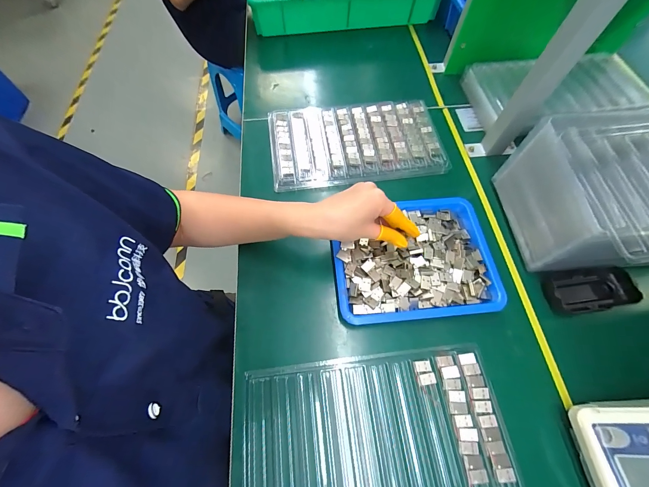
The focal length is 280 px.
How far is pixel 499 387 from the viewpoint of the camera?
340 mm

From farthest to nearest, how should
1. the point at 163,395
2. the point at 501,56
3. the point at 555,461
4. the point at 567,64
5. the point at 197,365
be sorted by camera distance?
1. the point at 501,56
2. the point at 567,64
3. the point at 555,461
4. the point at 197,365
5. the point at 163,395

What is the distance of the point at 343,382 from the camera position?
0.337 meters

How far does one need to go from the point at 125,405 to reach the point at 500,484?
0.365 metres

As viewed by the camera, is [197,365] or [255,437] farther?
[255,437]

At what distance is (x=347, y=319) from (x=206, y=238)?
0.215 meters

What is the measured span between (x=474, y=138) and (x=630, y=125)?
19.9 centimetres

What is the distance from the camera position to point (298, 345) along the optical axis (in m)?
0.357

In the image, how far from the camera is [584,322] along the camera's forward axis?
14.71 inches

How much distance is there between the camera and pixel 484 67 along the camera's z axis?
1.758 ft

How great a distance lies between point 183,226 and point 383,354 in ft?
1.007

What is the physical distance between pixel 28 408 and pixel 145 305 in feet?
0.305

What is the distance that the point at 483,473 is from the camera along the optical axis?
294 millimetres

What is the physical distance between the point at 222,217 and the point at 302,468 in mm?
302

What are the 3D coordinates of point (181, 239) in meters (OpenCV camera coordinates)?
(-0.199, -0.006, 0.384)

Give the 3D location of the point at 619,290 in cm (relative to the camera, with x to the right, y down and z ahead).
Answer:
(40.4, 6.4, 37.8)

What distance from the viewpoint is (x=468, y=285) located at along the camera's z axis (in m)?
0.367

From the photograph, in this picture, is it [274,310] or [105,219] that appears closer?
[105,219]

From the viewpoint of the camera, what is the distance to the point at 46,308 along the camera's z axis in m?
0.139

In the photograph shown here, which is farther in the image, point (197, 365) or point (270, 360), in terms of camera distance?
point (270, 360)

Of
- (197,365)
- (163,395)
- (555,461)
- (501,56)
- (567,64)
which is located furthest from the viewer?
(501,56)

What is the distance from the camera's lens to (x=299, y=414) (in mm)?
324

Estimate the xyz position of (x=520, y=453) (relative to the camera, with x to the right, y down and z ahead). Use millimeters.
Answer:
(220, 236, 310)
